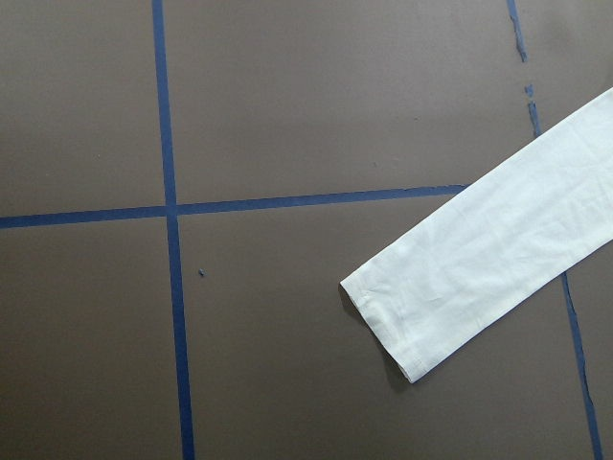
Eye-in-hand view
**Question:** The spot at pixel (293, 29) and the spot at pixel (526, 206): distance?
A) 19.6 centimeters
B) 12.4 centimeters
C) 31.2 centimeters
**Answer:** C

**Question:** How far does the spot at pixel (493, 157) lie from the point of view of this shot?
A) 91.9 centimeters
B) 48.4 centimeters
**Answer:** B

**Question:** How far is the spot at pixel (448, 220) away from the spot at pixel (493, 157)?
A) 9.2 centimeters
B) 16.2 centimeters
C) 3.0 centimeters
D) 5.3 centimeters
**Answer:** A

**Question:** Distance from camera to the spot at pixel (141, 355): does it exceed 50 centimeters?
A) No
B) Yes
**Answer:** A

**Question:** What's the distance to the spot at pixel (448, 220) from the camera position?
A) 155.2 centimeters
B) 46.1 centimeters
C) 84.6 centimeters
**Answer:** B

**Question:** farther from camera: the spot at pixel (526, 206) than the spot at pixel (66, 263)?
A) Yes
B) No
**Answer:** A

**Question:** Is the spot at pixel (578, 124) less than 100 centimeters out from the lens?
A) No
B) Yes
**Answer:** B

